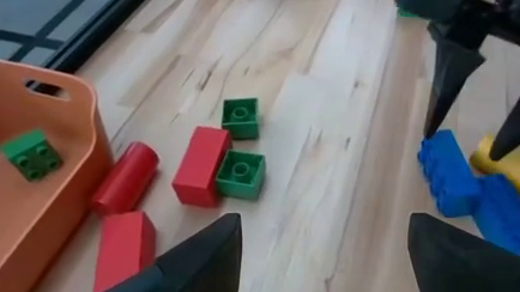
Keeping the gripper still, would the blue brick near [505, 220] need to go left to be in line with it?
yes

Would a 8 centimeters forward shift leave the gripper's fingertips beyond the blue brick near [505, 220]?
no

